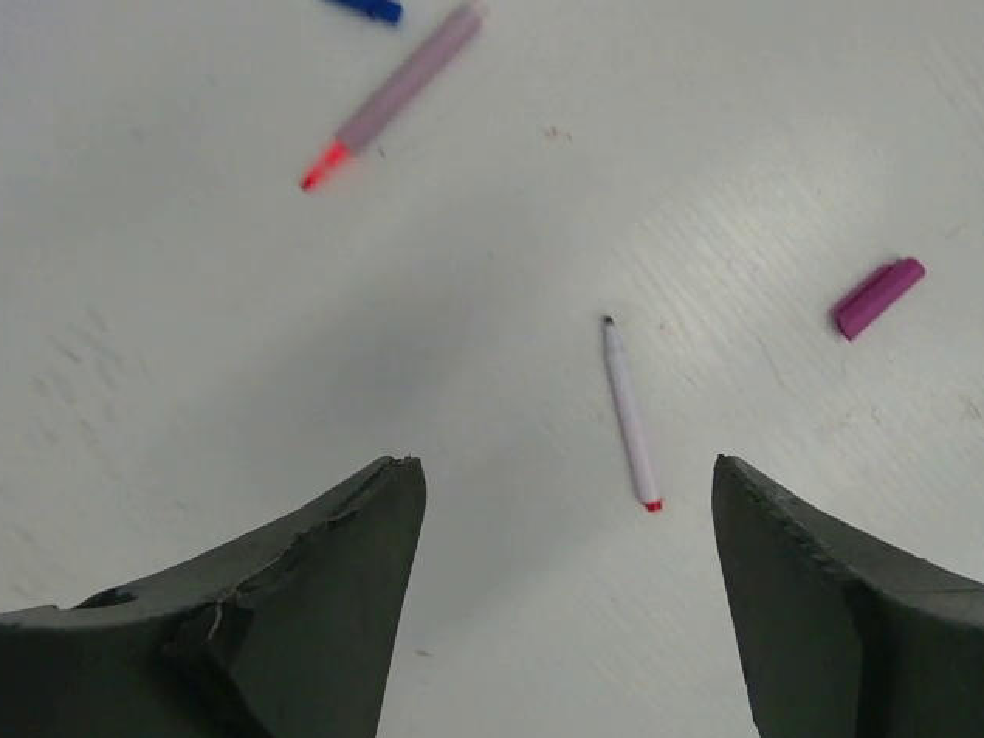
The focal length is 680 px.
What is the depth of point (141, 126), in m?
0.28
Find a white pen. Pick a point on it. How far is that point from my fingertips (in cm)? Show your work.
Where the fingertips would meet: at (563, 462), depth ≈ 14.9 cm
White pen: at (617, 363), depth ≈ 28.9 cm
Ahead = object depth - fingertip depth = 28.9 - 14.9 = 14.0 cm
Right of the fingertips ≈ 2.2 cm
Down from the fingertips ≈ -2.5 cm
Straight-line distance = √(ahead² + right² + down²) = √(14.0² + 2.2² + (-2.5)²) = 14.4 cm
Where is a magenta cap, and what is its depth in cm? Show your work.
Position in the image: (891, 279)
Edge pixels: (839, 326), (915, 260)
Apparent span = √((915 - 839)² + (326 - 260)²) = 101 px
True span ≈ 4.1 cm
Depth = focal length · true span / apparent span = 680 · 4.1 / 101 = 27.6 cm
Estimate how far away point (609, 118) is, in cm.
28.0
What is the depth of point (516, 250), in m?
0.29
